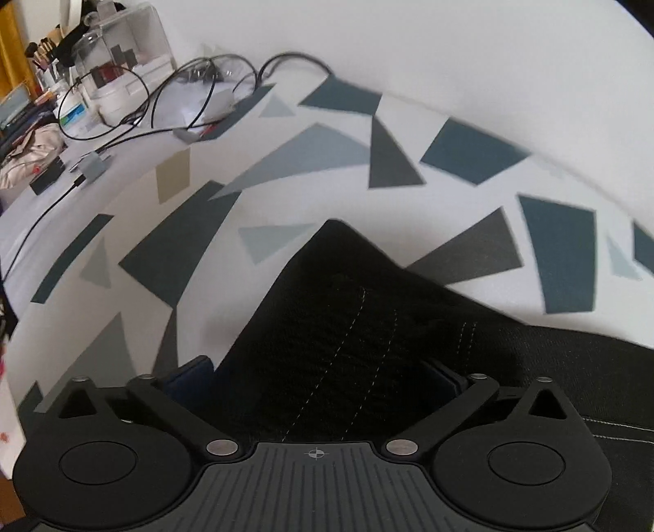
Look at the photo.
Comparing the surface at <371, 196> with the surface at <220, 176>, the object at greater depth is the surface at <220, 176>.
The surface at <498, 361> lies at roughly 124 millimetres from the camera.
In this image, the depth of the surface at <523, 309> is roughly 171 millimetres.
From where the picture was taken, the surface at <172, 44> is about 444 millimetres away.
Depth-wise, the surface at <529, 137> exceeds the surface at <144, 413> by 171 millimetres.
